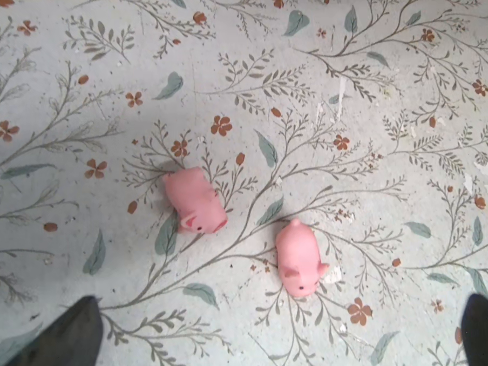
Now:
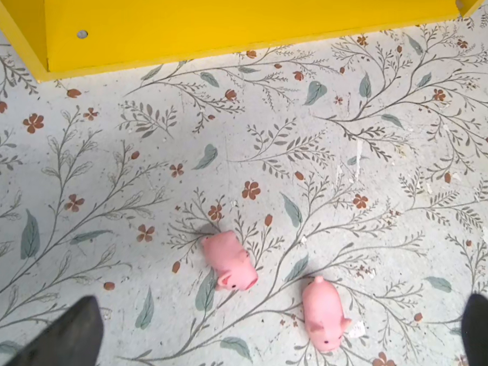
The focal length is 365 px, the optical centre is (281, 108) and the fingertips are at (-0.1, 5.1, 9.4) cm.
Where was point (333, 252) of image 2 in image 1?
[311, 195]
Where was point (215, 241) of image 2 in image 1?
[179, 180]
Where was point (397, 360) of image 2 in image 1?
[373, 305]
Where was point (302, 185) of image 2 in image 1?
[278, 123]
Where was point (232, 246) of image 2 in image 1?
[198, 185]
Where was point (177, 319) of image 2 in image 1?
[133, 264]
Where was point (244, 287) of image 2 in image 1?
[211, 230]
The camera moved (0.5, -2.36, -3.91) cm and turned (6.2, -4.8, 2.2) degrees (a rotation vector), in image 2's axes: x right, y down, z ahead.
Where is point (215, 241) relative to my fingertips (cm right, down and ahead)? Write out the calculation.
Match in image 1: (179, 180)
Lens distortion: small, but non-square pixels can throw off triangulation
Estimated depth ≈ 28.2 cm
Right of the camera ≈ -5.1 cm
Down from the camera ≈ 9.6 cm
Offset = (right, down, depth) - fingertips = (-5.1, 9.6, 28.2) - (-0.1, 5.1, 9.4) = (-5.0, 4.5, 18.8) cm
Between the fingers? no
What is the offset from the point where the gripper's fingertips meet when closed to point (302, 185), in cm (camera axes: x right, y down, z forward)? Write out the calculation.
Match in image 1: (278, 123)
Lens distortion: small, but non-square pixels can throw off triangulation
Estimated depth ≈ 34.1 cm
Right of the camera ≈ 1.9 cm
Down from the camera ≈ 6.7 cm
Offset = (right, down, depth) - fingertips = (1.9, 6.7, 34.1) - (-0.1, 5.1, 9.4) = (2.0, 1.6, 24.7) cm
Between the fingers? no
